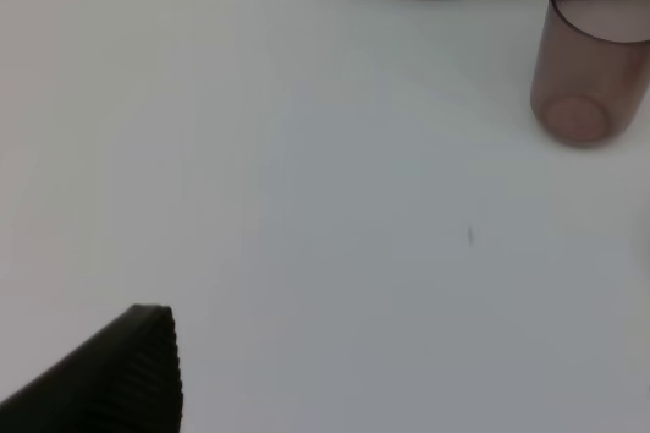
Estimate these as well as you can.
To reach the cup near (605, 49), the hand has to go right.
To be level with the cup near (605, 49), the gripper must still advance 0.256 meters.
